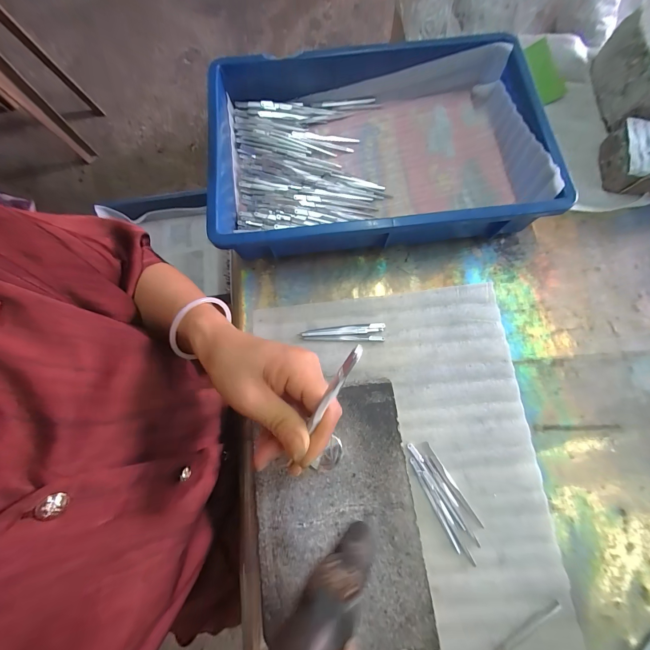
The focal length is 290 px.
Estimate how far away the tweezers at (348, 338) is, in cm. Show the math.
Edges: (301, 338), (384, 338)
True size parallel to the image plane ~ 10.8 cm
Apparent size = 384 - 301 = 83 px
Depth = focal length * true size / apparent size = 290 * 10.8 / 83 = 37.7 cm
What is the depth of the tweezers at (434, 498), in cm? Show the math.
Edges: (410, 453), (460, 554)
True size parallel to the image plane ~ 12.6 cm
Apparent size = sqrt((460 - 410)**2 + (554 - 453)**2) = 113 px
Depth = focal length * true size / apparent size = 290 * 12.6 / 113 = 32.3 cm
